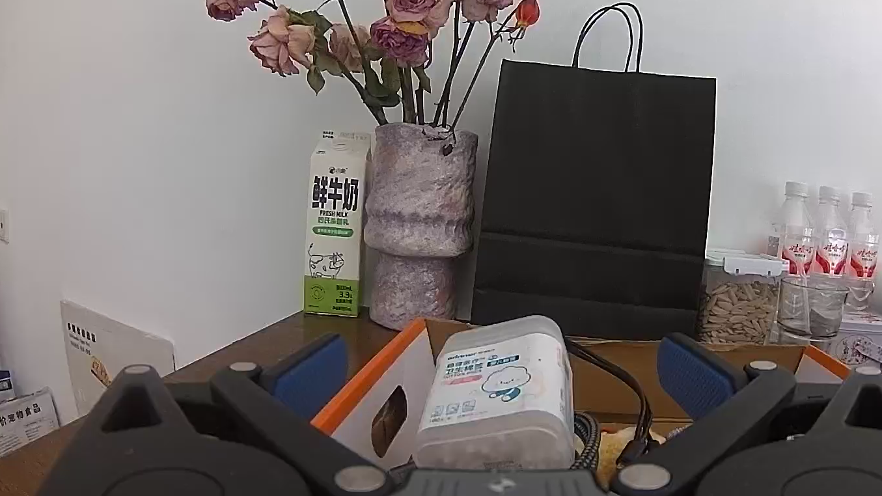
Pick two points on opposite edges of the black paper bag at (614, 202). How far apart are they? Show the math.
Actual size ≈ 24.7 cm
Edges: (485, 187), (708, 214)
Apparent size = √((708 - 485)² + (214 - 187)²) = 225 px
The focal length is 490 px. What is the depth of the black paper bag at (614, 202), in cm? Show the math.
Distance = focal length × actual size / apparent size = 490 × 24.7 / 225 = 53.8 cm
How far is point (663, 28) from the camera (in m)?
0.61
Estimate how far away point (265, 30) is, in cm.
43.0
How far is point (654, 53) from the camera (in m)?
0.61
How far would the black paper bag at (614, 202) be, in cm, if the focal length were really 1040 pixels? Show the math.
Distance = focal length × actual size / apparent size = 1040 × 24.7 / 225 = 114.2 cm
